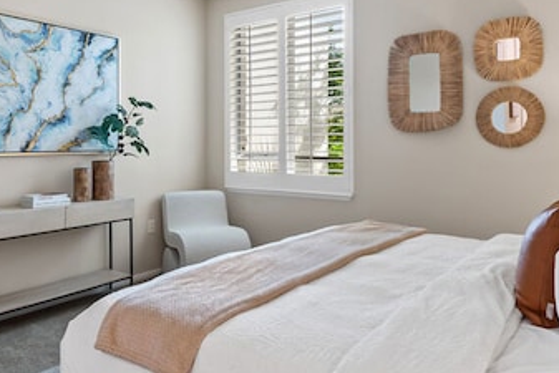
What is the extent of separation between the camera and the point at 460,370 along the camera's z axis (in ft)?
3.92

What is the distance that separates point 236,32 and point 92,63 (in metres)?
1.42

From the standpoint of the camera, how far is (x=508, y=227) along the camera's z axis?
332 cm

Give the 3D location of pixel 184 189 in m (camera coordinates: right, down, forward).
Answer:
(-0.90, 0.02, 4.58)

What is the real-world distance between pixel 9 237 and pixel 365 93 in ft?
8.81

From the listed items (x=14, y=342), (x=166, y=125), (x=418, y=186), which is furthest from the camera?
(x=166, y=125)

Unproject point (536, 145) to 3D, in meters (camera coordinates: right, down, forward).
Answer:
(1.62, -0.27, 3.18)

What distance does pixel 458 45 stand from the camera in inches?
132

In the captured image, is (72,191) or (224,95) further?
(224,95)

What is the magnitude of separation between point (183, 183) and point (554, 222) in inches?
136

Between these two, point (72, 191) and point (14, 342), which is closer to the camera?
point (14, 342)

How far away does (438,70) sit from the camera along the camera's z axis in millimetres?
3466

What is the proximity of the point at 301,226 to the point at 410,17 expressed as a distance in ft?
6.17

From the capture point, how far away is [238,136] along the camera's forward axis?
15.0 ft

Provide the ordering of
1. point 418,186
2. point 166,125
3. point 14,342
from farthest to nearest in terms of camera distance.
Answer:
point 166,125 → point 418,186 → point 14,342

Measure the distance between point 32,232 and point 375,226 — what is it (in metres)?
2.15

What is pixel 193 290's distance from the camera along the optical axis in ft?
5.81

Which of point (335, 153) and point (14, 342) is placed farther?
point (335, 153)

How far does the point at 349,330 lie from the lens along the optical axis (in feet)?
4.81

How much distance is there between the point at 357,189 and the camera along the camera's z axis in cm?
391

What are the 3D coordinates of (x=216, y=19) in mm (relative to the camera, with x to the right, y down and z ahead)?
(-611, -1619, 4567)

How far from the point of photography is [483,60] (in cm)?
327

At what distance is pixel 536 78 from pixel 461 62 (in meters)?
0.47
